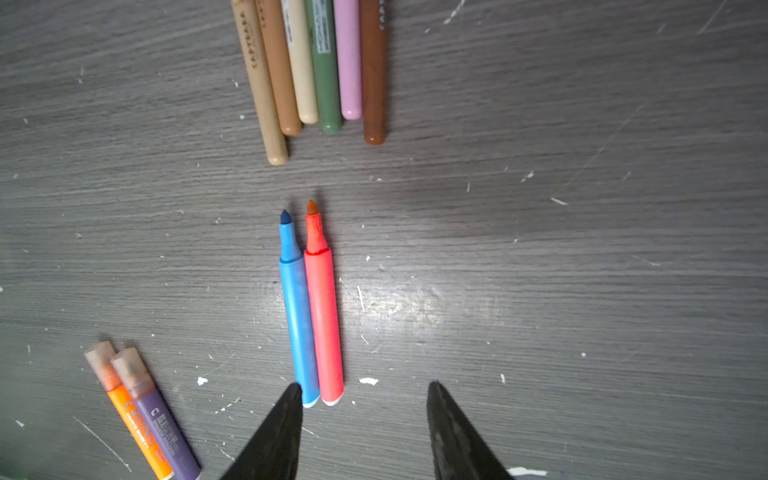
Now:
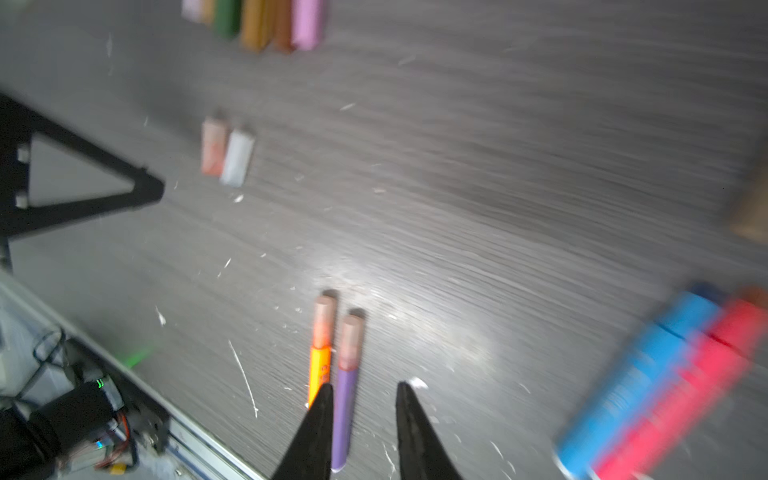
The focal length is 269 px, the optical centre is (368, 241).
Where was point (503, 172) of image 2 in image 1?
[136, 181]
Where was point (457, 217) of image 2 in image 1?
[134, 231]
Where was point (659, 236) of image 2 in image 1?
[249, 185]
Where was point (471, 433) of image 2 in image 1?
[255, 403]
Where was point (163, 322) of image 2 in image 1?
[21, 424]
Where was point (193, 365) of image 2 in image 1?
[65, 451]
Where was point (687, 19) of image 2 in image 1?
[155, 15]
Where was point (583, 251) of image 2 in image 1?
[218, 219]
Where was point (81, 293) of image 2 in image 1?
out of view
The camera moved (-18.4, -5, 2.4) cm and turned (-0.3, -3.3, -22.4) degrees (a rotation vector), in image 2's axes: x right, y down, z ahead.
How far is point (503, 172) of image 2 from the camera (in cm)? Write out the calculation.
Match in image 1: (136, 181)
Lens distortion: small
Corrected for the turn = (136, 181) rotated by (0.3, 3.3, 22.4) degrees = (199, 105)
Parallax in x = 199 - 503 = -304 px
Pixels from centre = 199 - 368 = -169 px
Depth = (focal length * move right - pixels from centre * move ahead) / parallax = (269 * (-18.4) - (-169) * 2.4) / (-304) = (-4949.6 - (-405.6)) / (-304) = -4544 / (-304) = 14.9 cm
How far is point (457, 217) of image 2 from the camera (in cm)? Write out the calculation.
Match in image 1: (134, 231)
Lens distortion: small
Corrected for the turn = (134, 231) rotated by (0.3, 3.3, 22.4) degrees = (180, 148)
Parallax in x = 180 - 457 = -277 px
Pixels from centre = 180 - 368 = -188 px
Depth = (focal length * move right - pixels from centre * move ahead) / parallax = (269 * (-18.4) - (-188) * 2.4) / (-277) = (-4949.6 - (-451.2)) / (-277) = -4498.4 / (-277) = 16.2 cm
